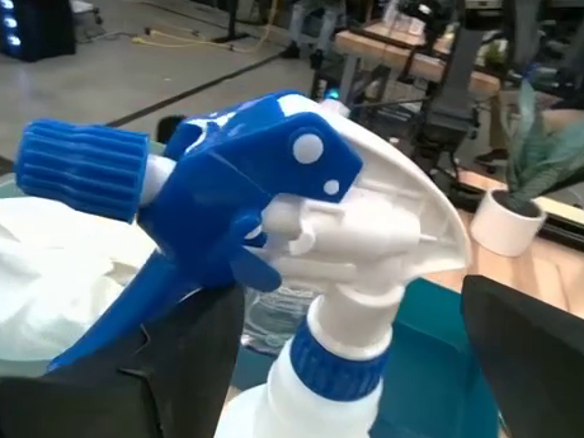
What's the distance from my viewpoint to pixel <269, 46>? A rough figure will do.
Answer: 486 centimetres
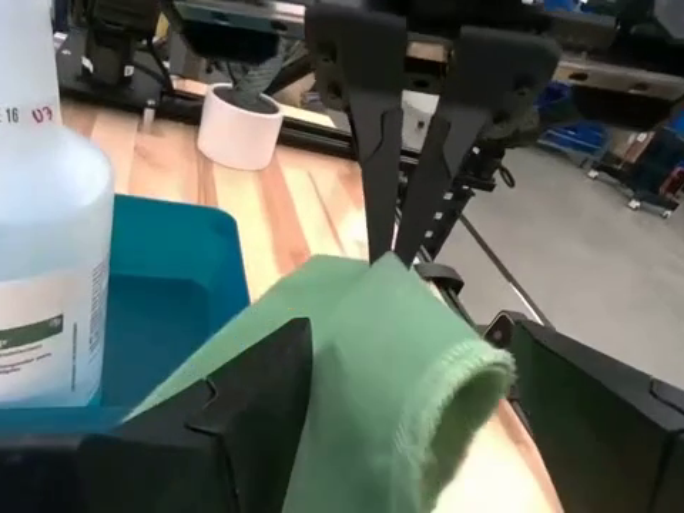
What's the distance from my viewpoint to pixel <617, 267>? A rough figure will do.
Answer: 299 centimetres
